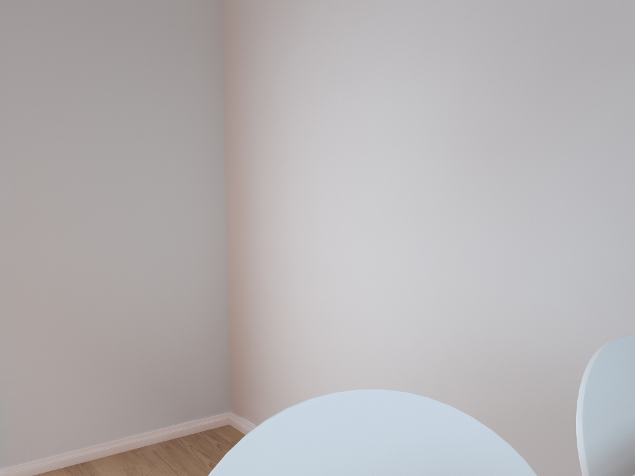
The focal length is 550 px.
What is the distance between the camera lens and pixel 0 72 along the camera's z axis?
7.29ft

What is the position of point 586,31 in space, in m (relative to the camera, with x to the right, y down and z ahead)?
(0.66, -0.47, 1.27)

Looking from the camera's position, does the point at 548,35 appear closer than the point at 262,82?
Yes

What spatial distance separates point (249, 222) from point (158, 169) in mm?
499

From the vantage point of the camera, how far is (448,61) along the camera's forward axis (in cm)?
161

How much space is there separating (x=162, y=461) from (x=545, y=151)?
78.8 inches

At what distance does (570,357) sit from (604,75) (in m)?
0.67

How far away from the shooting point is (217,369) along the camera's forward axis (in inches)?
110

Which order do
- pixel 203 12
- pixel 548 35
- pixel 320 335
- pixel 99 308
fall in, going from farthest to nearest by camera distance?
pixel 203 12 > pixel 99 308 > pixel 320 335 > pixel 548 35

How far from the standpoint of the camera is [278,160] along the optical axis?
2382 millimetres

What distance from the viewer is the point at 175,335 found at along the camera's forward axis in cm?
267

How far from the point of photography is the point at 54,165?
234 cm

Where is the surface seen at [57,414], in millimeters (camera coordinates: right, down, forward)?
(-1049, 789, 2367)

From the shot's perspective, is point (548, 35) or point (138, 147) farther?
point (138, 147)

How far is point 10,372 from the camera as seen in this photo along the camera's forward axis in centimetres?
226

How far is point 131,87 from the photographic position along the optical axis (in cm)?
252

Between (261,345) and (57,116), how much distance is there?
1.35 m

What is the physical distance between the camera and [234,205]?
8.98ft

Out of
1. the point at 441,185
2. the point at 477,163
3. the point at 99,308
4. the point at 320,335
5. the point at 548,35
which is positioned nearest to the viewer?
the point at 548,35

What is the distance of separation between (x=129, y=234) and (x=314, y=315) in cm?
96

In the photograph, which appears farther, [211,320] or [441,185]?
[211,320]

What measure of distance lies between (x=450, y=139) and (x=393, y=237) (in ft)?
1.25

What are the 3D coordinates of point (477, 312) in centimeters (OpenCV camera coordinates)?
(50, 23, 155)
